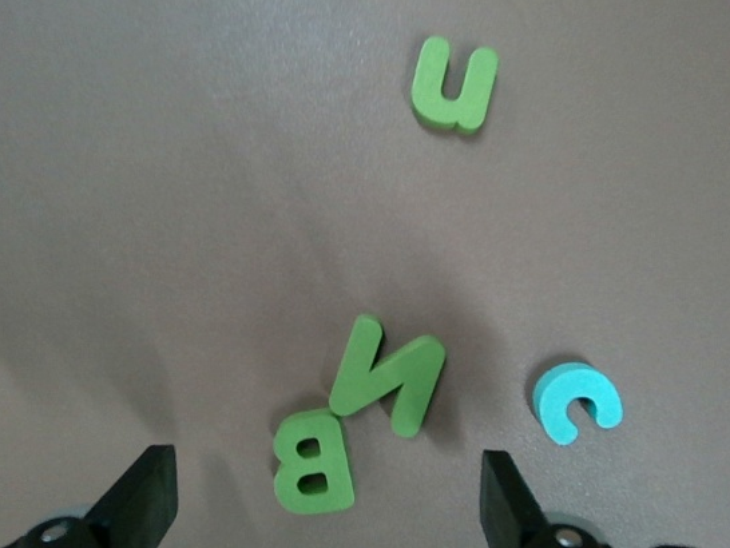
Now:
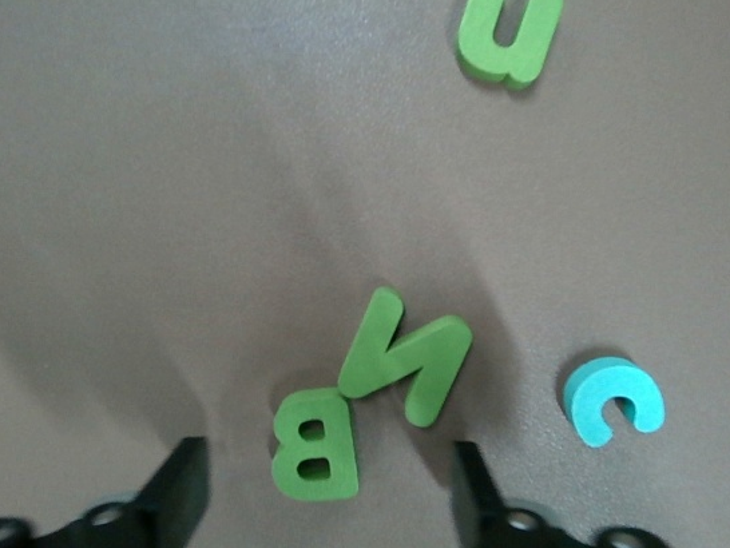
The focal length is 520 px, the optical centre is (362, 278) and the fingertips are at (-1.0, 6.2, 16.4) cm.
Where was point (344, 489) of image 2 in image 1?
[341, 501]
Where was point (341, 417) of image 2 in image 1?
[334, 434]
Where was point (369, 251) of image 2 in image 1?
[349, 283]
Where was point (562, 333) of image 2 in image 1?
[526, 344]
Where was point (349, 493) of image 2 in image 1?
[346, 505]
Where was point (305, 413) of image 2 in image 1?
[301, 433]
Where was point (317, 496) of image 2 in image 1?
[317, 509]
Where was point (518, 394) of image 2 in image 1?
[492, 402]
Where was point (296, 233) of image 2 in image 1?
[283, 271]
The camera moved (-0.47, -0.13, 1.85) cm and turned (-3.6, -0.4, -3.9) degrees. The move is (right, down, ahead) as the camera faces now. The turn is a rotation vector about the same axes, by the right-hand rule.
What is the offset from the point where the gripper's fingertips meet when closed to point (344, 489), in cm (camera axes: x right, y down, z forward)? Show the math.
In image 1: (341, 501)
Lens distortion: small
With the camera's turn undone = (341, 501) rotated by (3.6, 0.4, 3.9) degrees = (331, 461)
Disparity in y = 461 - 489 = -28 px
Pixels from centre = 461 - 278 = 183 px
Depth = (focal length × move down - pixels from centre × move ahead) / disparity = (520 × (-0.13) - 183 × 1.85) / (-28) = (-67.6 - 338.55) / (-28) = -406.15 / (-28) = 14.5 cm
Right of the camera = (x - centre x) × depth / focal length = (344 - 362) × 14.5 / 520 = -0.5 cm
Down from the camera = (y - centre y) × depth / focal length = (489 - 278) × 14.5 / 520 = 5.9 cm
Offset = (right, down, depth) - fingertips = (-0.5, 5.9, 14.5) - (-1.0, 6.2, 16.4) = (0.5, -0.3, -1.9) cm
Between the fingers? yes
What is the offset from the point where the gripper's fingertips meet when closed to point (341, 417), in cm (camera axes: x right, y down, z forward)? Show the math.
In image 1: (334, 434)
Lens distortion: small
With the camera's turn undone = (334, 434) rotated by (3.6, 0.4, 3.9) degrees = (329, 397)
Disparity in y = 397 - 417 = -20 px
Pixels from centre = 397 - 278 = 119 px
Depth = (focal length × move down - pixels from centre × move ahead) / disparity = (520 × (-0.13) - 119 × 1.85) / (-20) = (-67.6 - 220.15) / (-20) = -287.75 / (-20) = 14.4 cm
Right of the camera = (x - centre x) × depth / focal length = (341 - 362) × 14.4 / 520 = -0.6 cm
Down from the camera = (y - centre y) × depth / focal length = (417 - 278) × 14.4 / 520 = 3.8 cm
Offset = (right, down, depth) - fingertips = (-0.6, 3.8, 14.4) - (-1.0, 6.2, 16.4) = (0.4, -2.4, -2.0) cm
Between the fingers? no
